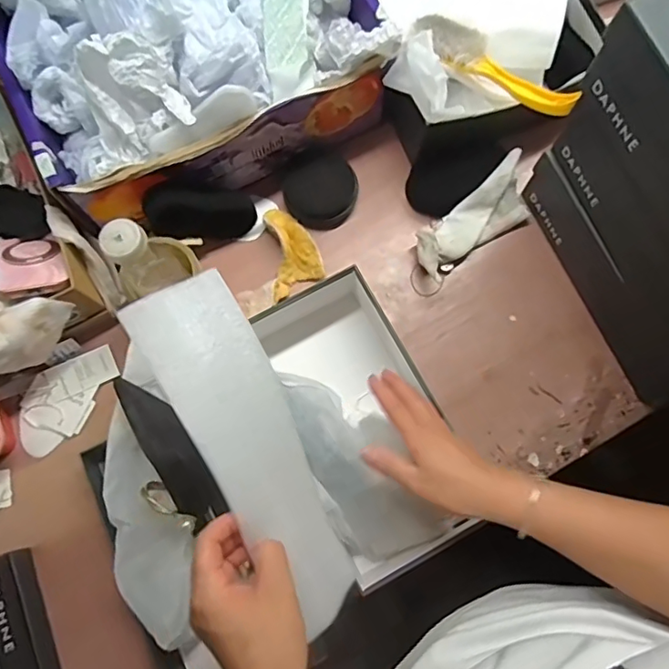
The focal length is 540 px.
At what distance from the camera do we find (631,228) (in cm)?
52.7

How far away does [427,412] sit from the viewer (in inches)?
19.67

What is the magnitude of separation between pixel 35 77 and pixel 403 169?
17.02 inches

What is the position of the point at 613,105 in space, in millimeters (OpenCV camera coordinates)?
(247, -203, 478)

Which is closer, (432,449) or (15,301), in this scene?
(432,449)

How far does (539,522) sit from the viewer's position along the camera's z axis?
1.400ft

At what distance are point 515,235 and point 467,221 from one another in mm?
69

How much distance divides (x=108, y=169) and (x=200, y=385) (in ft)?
0.978

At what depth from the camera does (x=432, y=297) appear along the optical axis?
671mm

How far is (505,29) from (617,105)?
0.962 feet

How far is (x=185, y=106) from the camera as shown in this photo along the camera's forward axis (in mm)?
550

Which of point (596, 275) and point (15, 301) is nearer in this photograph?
point (15, 301)

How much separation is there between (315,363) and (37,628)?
1.330ft

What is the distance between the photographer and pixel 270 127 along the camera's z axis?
1.996 ft

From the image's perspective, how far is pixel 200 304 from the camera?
42.1cm

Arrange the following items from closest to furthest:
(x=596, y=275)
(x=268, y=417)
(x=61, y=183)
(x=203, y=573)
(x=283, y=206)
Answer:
1. (x=203, y=573)
2. (x=268, y=417)
3. (x=61, y=183)
4. (x=596, y=275)
5. (x=283, y=206)

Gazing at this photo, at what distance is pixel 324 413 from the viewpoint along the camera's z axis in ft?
1.854

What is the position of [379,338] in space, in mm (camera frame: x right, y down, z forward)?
(54, 5, 649)

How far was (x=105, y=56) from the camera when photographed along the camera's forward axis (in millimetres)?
518

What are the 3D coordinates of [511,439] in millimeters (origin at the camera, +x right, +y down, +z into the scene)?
(205, 122, 624)

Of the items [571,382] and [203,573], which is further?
[571,382]

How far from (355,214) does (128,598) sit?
0.505 m

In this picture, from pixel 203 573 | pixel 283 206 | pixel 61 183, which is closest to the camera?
pixel 203 573
